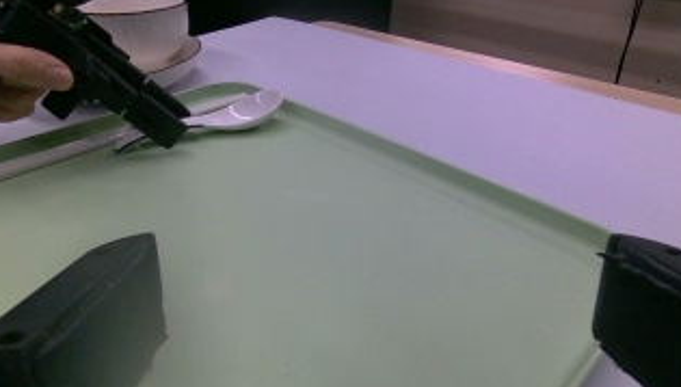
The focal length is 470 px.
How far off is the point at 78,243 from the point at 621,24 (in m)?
1.541

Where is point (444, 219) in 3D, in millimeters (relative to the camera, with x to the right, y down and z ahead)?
(60, 15, 274)

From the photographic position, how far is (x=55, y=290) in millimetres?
68

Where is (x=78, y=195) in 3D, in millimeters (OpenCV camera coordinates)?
(-169, 2, 302)

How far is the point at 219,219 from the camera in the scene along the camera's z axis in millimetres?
278

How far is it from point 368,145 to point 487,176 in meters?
0.086

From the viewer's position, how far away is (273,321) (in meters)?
0.212

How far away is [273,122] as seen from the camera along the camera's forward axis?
15.30 inches

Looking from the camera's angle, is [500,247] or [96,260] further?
[500,247]

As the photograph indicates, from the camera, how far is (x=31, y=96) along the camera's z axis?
30.6cm

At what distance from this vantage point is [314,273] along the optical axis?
0.238m

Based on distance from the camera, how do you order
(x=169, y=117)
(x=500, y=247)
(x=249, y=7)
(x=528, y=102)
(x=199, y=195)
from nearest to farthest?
(x=500, y=247), (x=199, y=195), (x=169, y=117), (x=528, y=102), (x=249, y=7)

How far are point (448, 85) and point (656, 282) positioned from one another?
0.408 metres

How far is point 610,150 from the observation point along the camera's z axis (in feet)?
1.138

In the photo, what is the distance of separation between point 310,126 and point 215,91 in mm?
117

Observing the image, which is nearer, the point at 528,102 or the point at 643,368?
the point at 643,368

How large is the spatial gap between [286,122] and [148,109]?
10.8 centimetres

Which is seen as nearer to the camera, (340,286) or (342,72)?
(340,286)

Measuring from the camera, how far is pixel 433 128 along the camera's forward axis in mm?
383

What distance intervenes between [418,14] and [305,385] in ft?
5.878

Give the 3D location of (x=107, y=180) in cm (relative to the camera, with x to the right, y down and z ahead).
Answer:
(-15.8, -0.9, 31.6)

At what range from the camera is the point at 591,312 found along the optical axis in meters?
0.212

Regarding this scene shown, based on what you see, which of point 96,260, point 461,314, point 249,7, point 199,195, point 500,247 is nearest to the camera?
point 96,260
